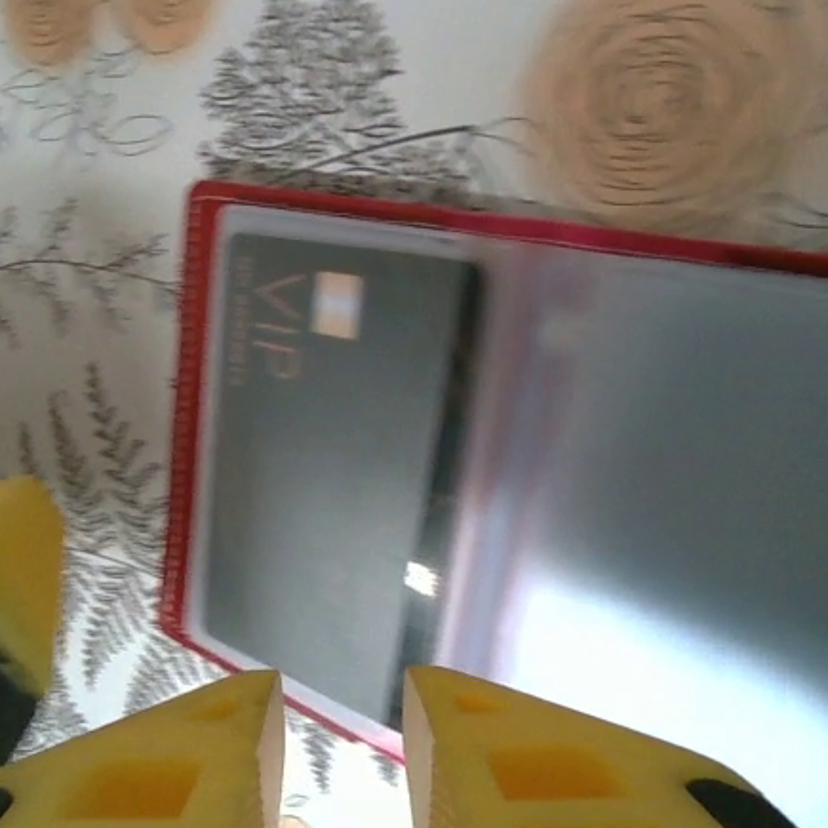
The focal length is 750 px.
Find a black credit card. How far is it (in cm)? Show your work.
Position in the image: (339, 400)
Opposite edges: (308, 688), (354, 245)
Size in pixels = √((354 − 308)² + (688 − 245)²) = 445 px
Actual size ≈ 9.3 cm
Distance = focal length × actual size / size in pixels = 750 × 9.3 / 445 = 15.7 cm
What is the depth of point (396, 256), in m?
0.133
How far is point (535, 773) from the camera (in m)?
0.072
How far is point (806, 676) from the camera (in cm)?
10.5
